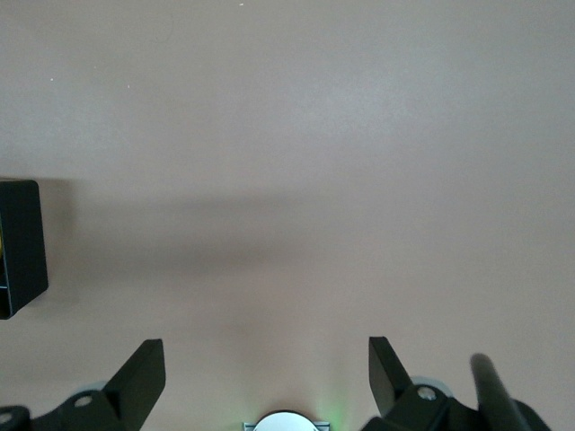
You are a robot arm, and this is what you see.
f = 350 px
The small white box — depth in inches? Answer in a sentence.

I can't find the small white box in this picture.

Which is nearer in depth, pixel column 154, row 343 or pixel column 182, row 250? Answer in a sentence.

Of pixel column 154, row 343 and pixel column 182, row 250, the camera is closer to pixel column 154, row 343.

box visible?

yes

